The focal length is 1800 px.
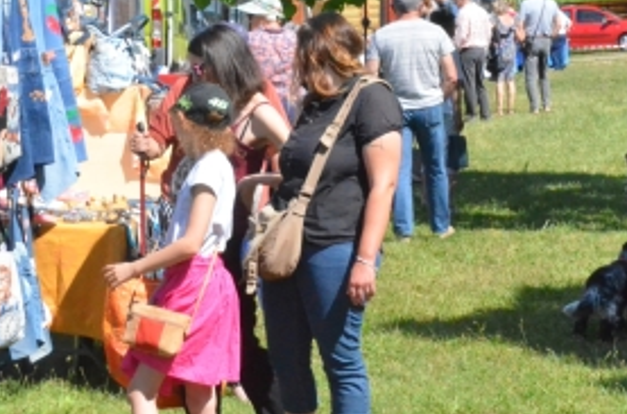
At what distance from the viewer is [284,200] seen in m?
6.27

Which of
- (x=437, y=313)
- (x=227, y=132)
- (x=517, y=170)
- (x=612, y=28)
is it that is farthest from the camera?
(x=612, y=28)

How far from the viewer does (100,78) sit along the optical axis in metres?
10.1

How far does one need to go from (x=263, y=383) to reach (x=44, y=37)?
2.16 meters

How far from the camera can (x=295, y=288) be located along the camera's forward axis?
20.9 ft

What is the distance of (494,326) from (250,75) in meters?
3.80

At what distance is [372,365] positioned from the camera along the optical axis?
8.96 meters

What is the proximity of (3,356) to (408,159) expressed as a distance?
528cm

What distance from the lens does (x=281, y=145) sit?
21.4ft

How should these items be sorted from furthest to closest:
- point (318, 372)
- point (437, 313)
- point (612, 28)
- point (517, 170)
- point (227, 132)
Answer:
point (612, 28) > point (517, 170) > point (437, 313) > point (318, 372) > point (227, 132)

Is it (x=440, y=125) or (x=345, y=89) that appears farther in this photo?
(x=440, y=125)

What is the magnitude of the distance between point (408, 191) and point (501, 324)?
3254 mm

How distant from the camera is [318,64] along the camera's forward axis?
6.26 m

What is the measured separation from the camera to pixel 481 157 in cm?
2010

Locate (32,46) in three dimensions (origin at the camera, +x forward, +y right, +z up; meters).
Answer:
(7.99, -1.25, 0.72)

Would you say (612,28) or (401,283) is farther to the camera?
(612,28)

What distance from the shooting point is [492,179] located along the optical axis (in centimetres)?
1773

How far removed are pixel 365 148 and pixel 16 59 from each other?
230 cm

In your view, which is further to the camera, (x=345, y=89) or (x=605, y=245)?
(x=605, y=245)

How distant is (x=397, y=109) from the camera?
20.5ft

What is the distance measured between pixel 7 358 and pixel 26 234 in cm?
57

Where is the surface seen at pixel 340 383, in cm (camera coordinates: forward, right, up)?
(632, 9, -62)

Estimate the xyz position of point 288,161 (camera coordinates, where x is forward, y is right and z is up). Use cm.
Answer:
(625, -9, 16)
